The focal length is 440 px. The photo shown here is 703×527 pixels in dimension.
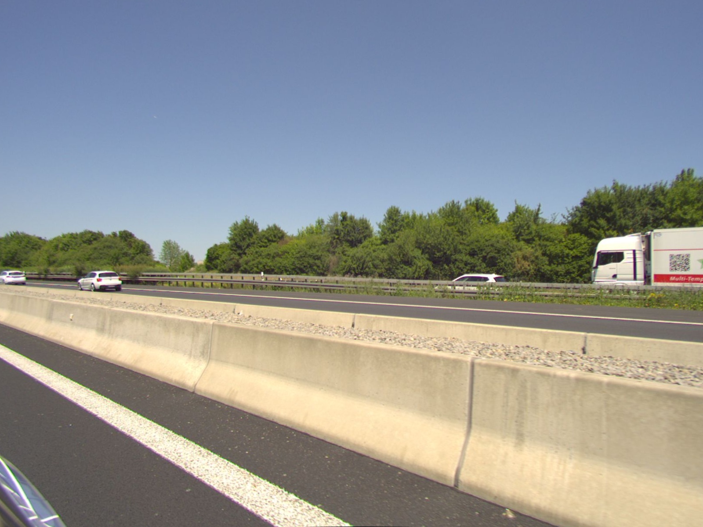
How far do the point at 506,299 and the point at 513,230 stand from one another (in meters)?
35.1

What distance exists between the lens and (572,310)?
14.6 meters

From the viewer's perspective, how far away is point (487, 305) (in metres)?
16.9

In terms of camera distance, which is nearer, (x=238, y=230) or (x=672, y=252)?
(x=672, y=252)

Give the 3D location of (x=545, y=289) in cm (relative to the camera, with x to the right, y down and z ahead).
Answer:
(859, 110, 1921)

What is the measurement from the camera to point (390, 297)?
21.8 meters

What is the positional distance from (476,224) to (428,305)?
138ft

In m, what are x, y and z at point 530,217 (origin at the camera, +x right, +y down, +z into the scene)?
(21.19, -5.34, 51.20)

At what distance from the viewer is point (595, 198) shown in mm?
46439

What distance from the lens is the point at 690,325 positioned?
10.6 meters

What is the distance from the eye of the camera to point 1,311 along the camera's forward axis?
515 inches

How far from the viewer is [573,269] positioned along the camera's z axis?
45.1 metres

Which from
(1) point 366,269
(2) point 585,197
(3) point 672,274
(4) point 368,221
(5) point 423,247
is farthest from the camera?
(4) point 368,221

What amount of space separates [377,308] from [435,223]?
4407 cm

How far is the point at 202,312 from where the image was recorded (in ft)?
31.3

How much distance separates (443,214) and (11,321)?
5125 cm

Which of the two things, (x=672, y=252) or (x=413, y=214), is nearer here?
(x=672, y=252)

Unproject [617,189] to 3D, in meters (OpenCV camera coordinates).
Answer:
(29.58, -8.05, 47.92)

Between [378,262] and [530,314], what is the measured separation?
147 feet

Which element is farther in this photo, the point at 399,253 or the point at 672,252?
the point at 399,253

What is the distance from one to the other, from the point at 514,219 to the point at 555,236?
312 inches

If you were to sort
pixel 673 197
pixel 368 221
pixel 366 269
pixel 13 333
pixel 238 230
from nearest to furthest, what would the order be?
1. pixel 13 333
2. pixel 673 197
3. pixel 366 269
4. pixel 368 221
5. pixel 238 230

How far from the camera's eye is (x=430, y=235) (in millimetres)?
55268
